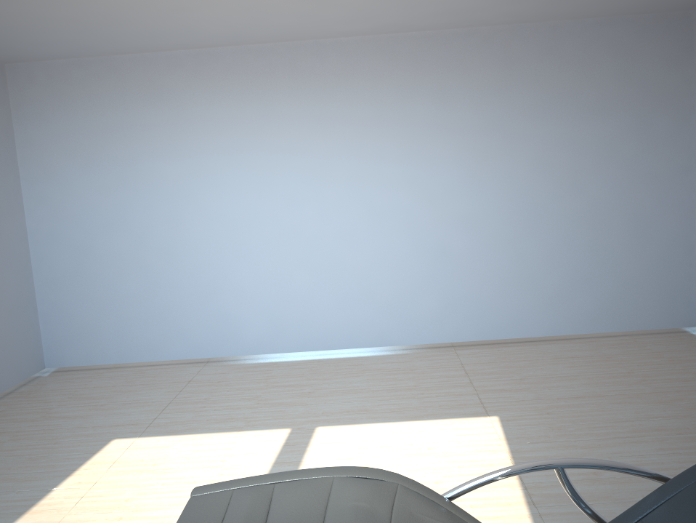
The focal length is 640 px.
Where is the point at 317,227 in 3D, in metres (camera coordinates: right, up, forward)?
(-0.29, 0.32, 6.09)

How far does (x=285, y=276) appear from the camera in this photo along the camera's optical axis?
6.16 meters

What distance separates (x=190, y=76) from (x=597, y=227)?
13.2 ft

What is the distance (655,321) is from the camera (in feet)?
20.0

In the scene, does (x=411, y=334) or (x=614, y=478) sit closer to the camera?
(x=614, y=478)

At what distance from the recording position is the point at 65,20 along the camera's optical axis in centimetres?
477

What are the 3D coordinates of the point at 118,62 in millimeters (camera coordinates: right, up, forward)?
(-2111, 1833, 5981)

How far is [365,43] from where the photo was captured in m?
5.88

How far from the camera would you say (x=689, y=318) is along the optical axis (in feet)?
19.9

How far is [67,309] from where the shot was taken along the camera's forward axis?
627 cm

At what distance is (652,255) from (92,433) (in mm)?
5044

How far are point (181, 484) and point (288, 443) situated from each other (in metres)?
0.74

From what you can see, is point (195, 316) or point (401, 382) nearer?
point (401, 382)

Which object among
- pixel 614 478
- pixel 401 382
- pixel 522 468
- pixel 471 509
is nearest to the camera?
pixel 522 468

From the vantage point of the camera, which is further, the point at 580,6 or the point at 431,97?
the point at 431,97

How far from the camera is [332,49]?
590 centimetres

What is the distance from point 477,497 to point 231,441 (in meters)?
1.72

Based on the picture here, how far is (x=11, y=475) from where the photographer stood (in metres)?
3.92

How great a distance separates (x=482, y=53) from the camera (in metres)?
5.86

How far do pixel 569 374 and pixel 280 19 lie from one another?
362 cm

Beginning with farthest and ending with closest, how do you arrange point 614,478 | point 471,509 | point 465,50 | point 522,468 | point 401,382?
point 465,50, point 401,382, point 614,478, point 471,509, point 522,468

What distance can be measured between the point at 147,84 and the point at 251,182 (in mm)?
1300

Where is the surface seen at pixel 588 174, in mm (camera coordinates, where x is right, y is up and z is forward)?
(2232, 801, 5951)
